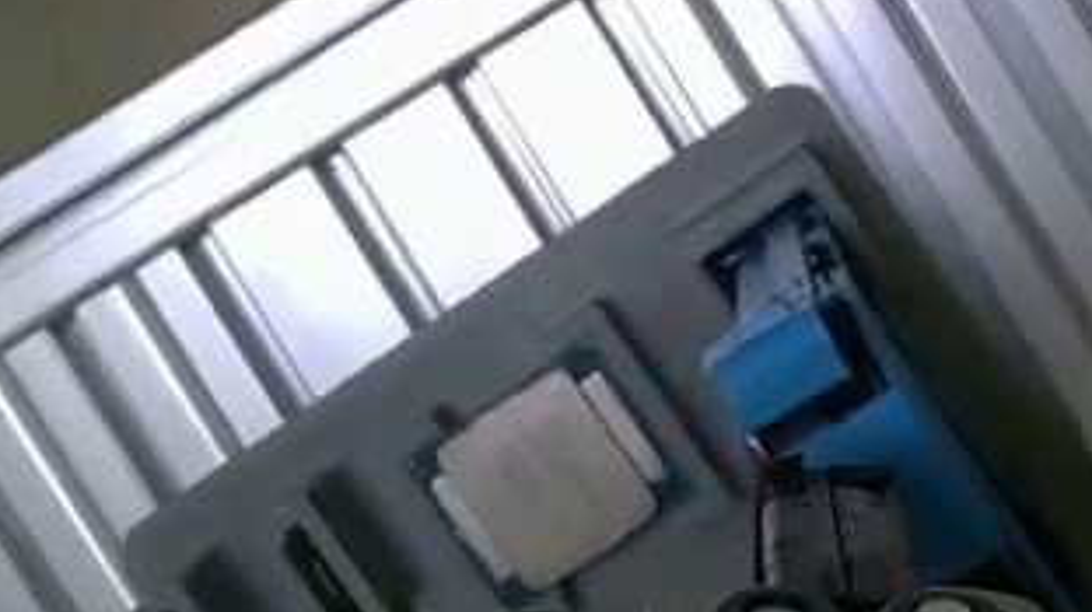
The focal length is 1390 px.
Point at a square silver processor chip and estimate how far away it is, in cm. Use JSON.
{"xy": [544, 480], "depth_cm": 32.5}
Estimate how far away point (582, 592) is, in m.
0.336
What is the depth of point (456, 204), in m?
0.345
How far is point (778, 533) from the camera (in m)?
0.159
